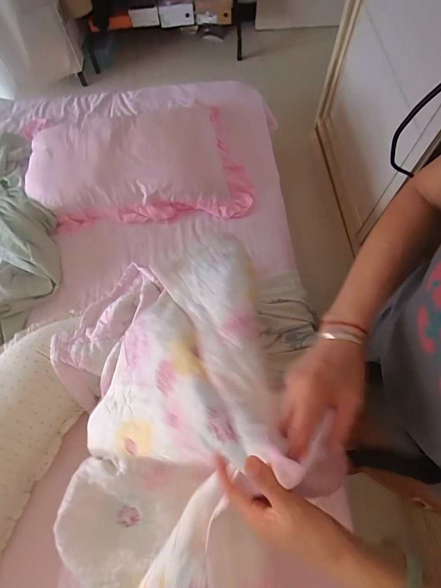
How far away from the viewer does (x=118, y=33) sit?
1.826 meters

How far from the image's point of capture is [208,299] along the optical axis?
620mm

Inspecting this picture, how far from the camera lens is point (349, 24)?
1390 millimetres

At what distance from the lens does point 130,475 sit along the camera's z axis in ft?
2.241

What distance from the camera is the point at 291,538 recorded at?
0.291m

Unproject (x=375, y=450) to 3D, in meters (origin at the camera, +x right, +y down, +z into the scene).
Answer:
(0.247, 0.249, 0.525)

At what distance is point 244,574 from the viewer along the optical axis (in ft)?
1.343

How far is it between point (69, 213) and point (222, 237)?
0.571m

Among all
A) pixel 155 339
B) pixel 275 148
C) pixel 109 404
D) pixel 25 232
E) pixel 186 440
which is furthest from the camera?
pixel 275 148

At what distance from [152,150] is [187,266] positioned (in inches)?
20.24

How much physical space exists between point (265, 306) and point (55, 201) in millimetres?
711

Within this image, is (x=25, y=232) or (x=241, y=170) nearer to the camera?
(x=25, y=232)

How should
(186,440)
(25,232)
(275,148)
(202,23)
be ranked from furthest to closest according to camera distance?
1. (202,23)
2. (275,148)
3. (25,232)
4. (186,440)

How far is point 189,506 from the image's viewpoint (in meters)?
0.443

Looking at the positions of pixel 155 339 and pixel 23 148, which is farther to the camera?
pixel 23 148

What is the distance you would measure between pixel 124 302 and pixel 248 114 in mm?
898

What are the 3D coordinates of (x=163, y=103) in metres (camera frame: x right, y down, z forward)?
(-0.222, -0.743, 1.283)

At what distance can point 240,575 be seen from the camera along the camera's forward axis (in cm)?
40.9

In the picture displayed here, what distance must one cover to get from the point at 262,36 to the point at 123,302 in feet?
7.162

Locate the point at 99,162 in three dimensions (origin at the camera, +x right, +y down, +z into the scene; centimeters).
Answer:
(-36.2, -39.0, 97.9)

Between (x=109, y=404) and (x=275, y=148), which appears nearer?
(x=109, y=404)

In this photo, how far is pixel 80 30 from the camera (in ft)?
5.743

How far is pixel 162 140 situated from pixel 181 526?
1.012 metres
